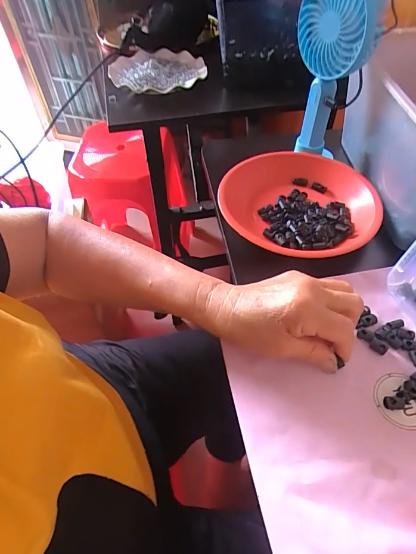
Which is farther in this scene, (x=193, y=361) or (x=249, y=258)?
(x=193, y=361)

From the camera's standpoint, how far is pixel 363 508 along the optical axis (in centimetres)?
24.8

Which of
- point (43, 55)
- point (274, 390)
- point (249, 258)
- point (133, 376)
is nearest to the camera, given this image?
point (274, 390)

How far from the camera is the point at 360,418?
28.9 cm

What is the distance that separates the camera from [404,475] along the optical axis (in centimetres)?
25.9

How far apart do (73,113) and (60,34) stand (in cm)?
32.8

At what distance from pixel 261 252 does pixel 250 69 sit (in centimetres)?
44.2

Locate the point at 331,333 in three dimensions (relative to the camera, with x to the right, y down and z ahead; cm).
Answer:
(9.9, 4.6, 28.0)

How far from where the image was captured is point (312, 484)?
0.848 feet

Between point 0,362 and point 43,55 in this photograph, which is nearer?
point 0,362

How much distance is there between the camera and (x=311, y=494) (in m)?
0.255

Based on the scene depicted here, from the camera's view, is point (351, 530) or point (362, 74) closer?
point (351, 530)

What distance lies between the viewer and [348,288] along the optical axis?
0.307 metres

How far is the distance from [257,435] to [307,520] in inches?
2.58

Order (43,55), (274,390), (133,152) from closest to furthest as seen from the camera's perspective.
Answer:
(274,390), (133,152), (43,55)

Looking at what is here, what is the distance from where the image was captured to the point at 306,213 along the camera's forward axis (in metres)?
0.434

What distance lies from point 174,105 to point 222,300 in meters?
0.493

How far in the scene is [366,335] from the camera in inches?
13.12

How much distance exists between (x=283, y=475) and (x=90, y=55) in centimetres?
149.9

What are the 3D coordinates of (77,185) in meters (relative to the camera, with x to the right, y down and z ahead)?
(-0.361, -0.254, 0.974)

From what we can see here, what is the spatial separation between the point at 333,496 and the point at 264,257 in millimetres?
232

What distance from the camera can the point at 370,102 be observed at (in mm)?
466

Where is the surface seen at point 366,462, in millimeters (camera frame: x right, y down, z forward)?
(122, 143, 265)
